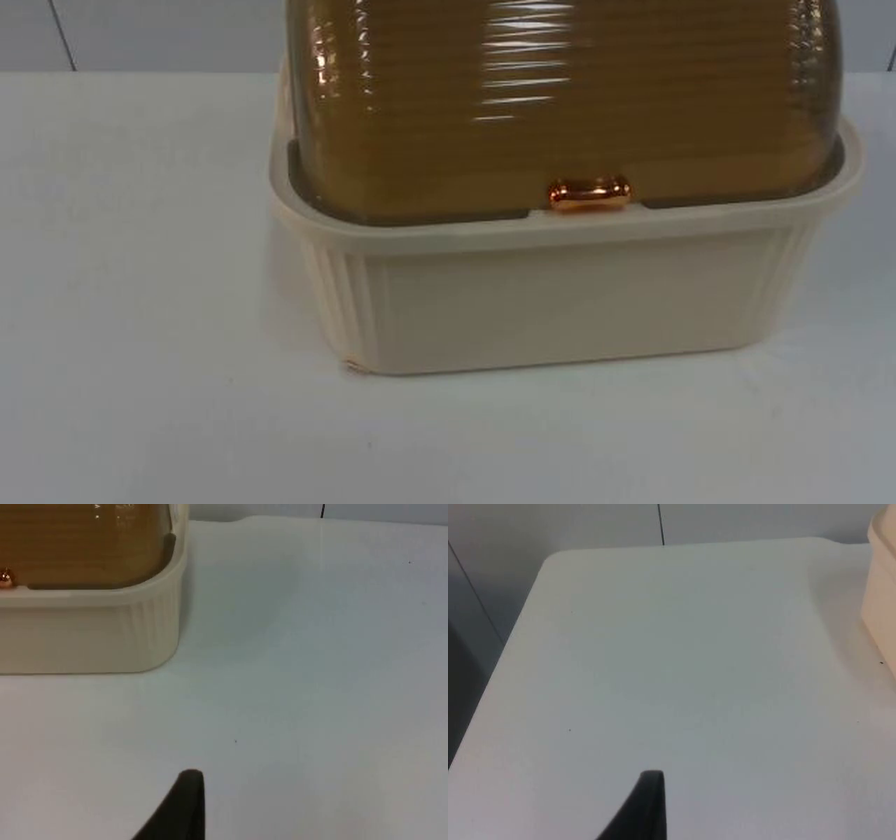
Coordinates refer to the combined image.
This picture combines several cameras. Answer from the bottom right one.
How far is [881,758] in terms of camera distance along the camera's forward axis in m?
0.447

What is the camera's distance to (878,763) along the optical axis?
1.454 feet

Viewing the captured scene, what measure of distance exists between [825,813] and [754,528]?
0.516 m

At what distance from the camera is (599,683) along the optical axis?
55.2 cm

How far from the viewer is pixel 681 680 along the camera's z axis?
21.39 inches

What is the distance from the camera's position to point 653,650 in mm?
587

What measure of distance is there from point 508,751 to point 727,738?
0.248 m

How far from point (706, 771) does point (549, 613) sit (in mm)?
371

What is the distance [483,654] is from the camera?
3.359 feet

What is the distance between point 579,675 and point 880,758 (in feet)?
1.210

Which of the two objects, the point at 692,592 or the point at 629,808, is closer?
the point at 629,808

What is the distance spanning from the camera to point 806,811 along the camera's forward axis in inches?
16.26

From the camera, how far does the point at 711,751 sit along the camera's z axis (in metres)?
0.467

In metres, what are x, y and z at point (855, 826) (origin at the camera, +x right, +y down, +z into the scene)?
(0.167, 0.135, 0.400)

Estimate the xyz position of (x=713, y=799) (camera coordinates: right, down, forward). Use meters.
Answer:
(0.039, 0.119, 0.428)

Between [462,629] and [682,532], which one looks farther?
[462,629]

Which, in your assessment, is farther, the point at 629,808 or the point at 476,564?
the point at 476,564
